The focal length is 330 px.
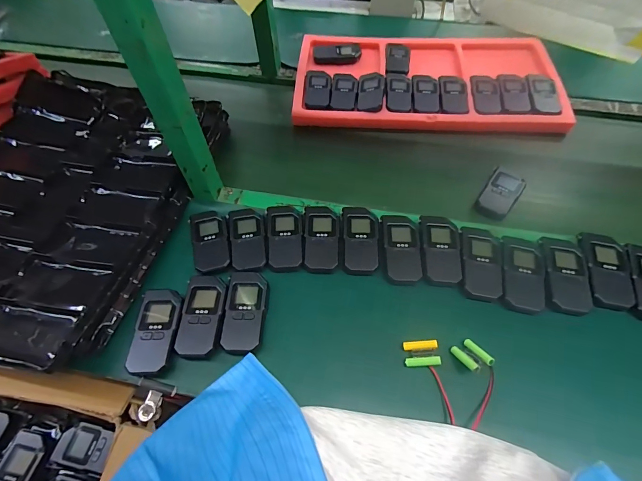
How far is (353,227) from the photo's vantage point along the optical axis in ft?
1.751

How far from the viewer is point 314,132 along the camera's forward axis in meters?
0.731

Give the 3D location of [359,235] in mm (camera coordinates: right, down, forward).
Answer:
(60, -9, 527)

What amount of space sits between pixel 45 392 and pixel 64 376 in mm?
33

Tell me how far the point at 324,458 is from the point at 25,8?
1548 millimetres

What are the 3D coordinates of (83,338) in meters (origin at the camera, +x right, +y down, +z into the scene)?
(-0.300, 0.123, 0.419)

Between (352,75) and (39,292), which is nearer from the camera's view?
(39,292)

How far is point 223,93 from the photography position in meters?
0.756

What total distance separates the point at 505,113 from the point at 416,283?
445 mm

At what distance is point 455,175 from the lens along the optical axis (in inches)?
28.93

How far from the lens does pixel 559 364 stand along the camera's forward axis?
0.423 metres

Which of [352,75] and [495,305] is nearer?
[495,305]

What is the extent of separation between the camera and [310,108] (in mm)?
709

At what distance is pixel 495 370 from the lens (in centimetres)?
44.3

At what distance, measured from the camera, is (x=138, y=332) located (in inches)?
17.45

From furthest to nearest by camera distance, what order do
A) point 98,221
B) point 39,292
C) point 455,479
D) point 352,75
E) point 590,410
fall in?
point 352,75 > point 98,221 > point 39,292 > point 590,410 > point 455,479

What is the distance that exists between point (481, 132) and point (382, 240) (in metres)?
0.367

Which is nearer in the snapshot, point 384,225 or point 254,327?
point 254,327

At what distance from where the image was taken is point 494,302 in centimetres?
47.3

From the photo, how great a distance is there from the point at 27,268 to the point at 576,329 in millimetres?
769

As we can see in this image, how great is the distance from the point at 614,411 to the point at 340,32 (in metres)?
1.086

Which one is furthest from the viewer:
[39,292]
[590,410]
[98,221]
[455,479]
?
[98,221]

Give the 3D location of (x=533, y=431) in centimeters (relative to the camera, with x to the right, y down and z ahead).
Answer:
(25.8, 23.2, 40.3)
